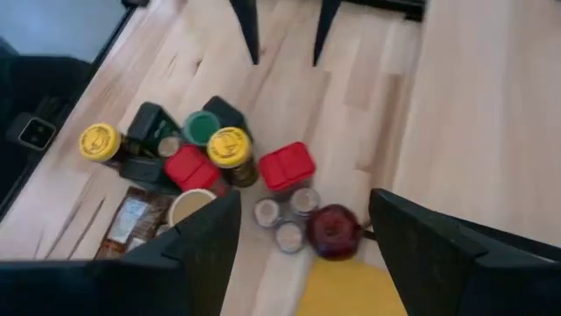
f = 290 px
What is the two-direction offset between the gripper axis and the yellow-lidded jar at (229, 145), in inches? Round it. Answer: left: 3 and down: 2
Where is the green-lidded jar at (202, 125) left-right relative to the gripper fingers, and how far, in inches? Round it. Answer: left: 4
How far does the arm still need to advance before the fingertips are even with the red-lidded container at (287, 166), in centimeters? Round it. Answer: 23
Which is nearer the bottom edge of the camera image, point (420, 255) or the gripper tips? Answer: point (420, 255)
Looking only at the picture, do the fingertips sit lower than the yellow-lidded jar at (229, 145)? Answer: yes
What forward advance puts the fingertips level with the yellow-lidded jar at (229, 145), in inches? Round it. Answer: 9
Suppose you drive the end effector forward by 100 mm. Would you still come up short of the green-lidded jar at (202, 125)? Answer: yes
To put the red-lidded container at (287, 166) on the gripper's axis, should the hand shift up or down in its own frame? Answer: down
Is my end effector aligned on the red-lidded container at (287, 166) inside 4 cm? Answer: no
